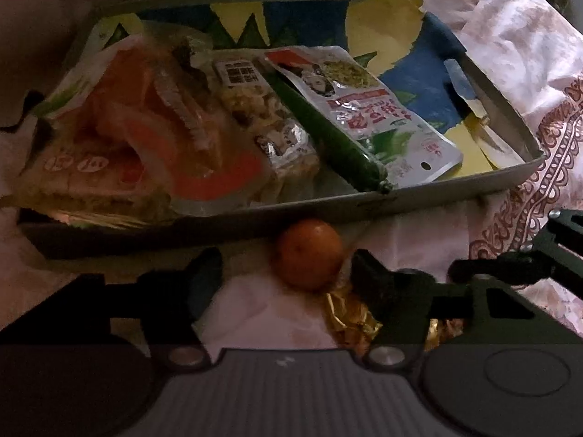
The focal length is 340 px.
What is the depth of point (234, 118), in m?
0.191
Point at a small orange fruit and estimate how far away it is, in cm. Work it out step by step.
Pixel: (309, 252)
Edges: (294, 287), (322, 221)
Span in the image = √((322 − 294)² + (287 − 221)²) = 72 px
Actual span ≈ 3.4 cm
Depth = focal length × actual span / span in the image = 340 × 3.4 / 72 = 16.1 cm
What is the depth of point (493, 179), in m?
0.202
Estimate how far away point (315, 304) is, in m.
0.152
